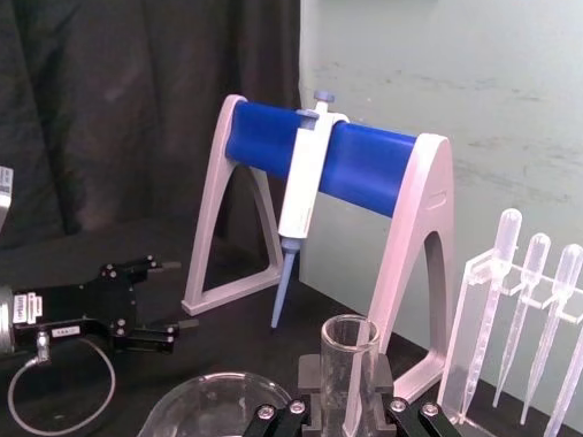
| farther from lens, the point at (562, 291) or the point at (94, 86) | point at (94, 86) |
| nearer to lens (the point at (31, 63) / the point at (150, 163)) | point at (31, 63) |
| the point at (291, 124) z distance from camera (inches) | 18.6 |
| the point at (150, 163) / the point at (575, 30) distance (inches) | 28.0 |
